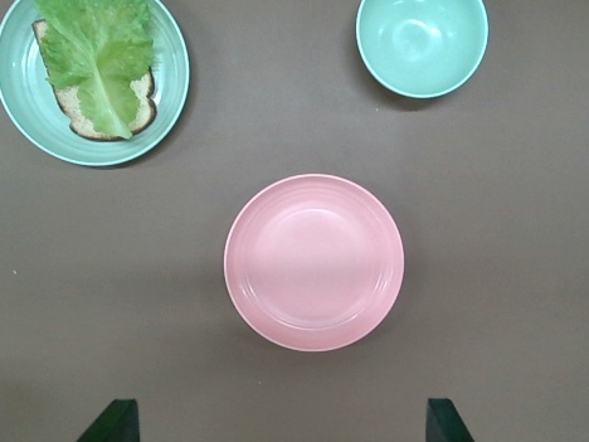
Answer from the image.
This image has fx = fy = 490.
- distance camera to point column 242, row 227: 54 cm.
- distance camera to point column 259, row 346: 57 cm.
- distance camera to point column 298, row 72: 54 cm.
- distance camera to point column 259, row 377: 57 cm.
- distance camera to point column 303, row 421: 58 cm.
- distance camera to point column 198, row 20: 54 cm.
